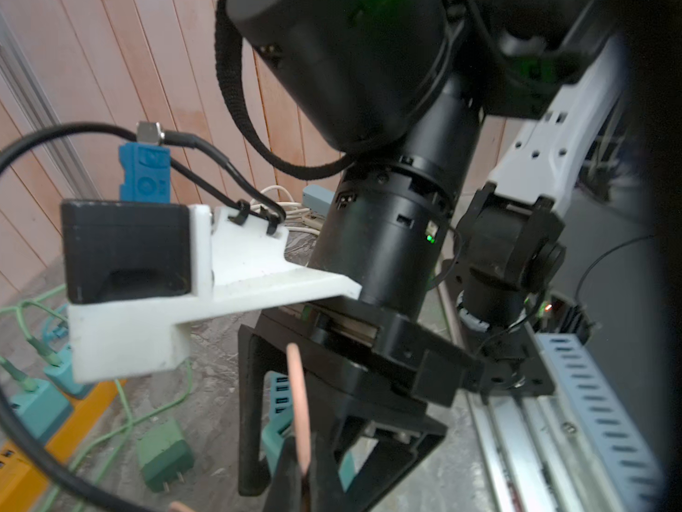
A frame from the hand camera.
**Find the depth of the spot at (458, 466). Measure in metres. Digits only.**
0.275

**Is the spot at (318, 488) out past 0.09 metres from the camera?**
Nope

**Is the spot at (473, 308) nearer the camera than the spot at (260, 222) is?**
Nope

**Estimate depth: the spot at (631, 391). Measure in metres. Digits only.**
0.323

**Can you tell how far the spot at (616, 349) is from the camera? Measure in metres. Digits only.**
0.359

